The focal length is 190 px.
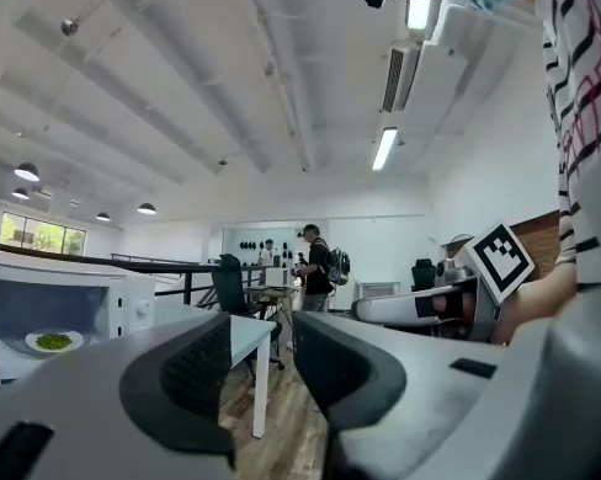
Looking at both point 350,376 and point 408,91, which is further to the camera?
point 408,91

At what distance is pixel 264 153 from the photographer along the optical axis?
413.1 cm

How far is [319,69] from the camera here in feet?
6.689

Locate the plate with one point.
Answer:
(54, 341)

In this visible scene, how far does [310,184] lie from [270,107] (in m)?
2.439

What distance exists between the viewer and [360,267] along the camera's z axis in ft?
14.871

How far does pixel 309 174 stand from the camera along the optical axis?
4954 millimetres

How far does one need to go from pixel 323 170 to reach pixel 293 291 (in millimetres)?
3583

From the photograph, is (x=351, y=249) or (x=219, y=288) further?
(x=351, y=249)

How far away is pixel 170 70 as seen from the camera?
1.620m

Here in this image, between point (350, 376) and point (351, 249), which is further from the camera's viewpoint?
point (351, 249)

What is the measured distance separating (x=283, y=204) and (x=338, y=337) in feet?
16.296

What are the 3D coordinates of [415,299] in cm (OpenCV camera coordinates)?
(11.1, 5.8, 16.7)

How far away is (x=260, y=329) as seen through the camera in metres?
0.878

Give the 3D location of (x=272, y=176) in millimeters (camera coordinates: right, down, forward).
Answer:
(-759, -1808, 5037)

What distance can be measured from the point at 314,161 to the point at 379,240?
2516 millimetres

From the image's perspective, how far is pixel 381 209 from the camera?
460.7 cm

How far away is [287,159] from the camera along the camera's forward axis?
444.3cm
